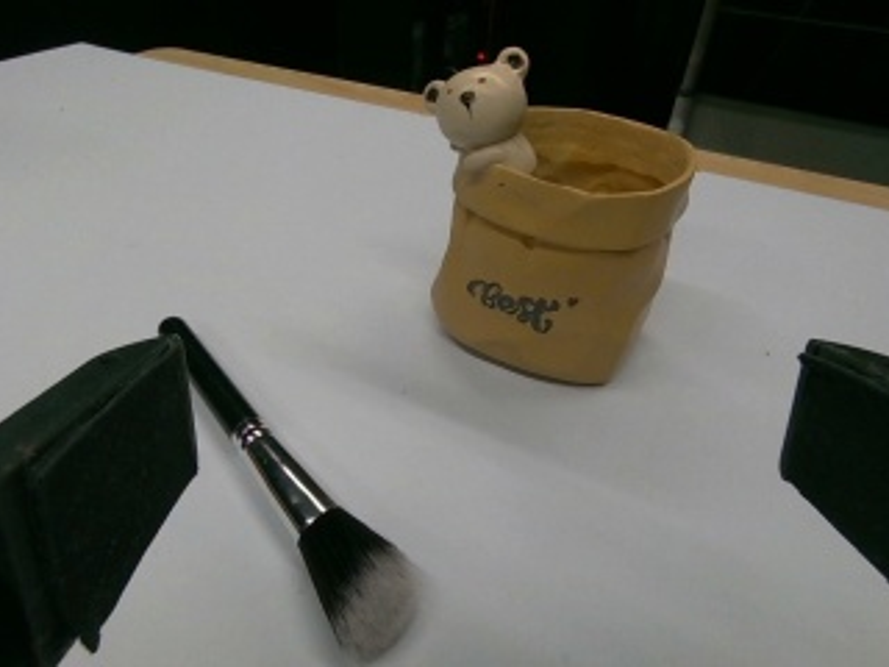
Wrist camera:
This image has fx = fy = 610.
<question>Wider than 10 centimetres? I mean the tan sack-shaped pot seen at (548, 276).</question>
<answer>Nope</answer>
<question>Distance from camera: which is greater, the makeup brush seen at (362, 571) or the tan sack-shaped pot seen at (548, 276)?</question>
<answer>The tan sack-shaped pot</answer>
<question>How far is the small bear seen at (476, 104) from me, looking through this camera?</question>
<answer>18 centimetres</answer>
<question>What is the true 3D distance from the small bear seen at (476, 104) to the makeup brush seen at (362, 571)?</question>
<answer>13 centimetres</answer>
